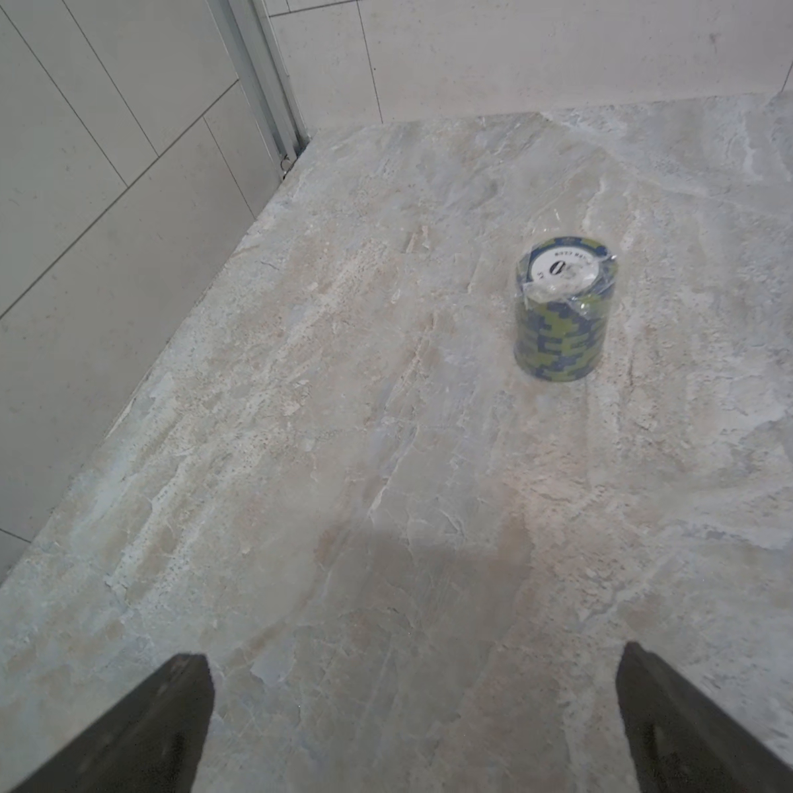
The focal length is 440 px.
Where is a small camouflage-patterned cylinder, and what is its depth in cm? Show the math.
Pixel: (569, 265)
Edges: (516, 303), (608, 313)
Size in the image = sqrt((608 - 516)^2 + (313 - 303)^2) = 93 px
Physical size: about 3.6 cm
Depth = focal length * physical size / size in the image = 440 * 3.6 / 93 = 17.0 cm
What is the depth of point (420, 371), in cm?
21.4
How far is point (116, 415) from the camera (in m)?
0.265
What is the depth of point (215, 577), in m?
0.178
